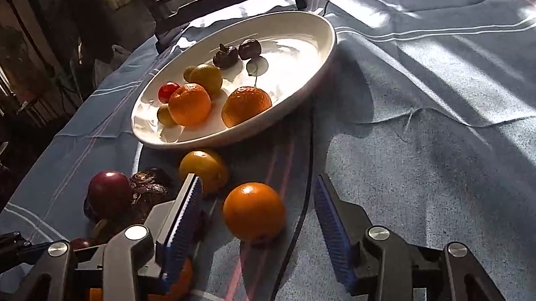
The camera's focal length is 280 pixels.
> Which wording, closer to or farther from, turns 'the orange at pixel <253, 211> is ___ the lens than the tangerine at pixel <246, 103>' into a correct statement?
Closer to
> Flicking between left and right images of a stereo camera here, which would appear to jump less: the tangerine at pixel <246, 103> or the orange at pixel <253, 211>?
The tangerine
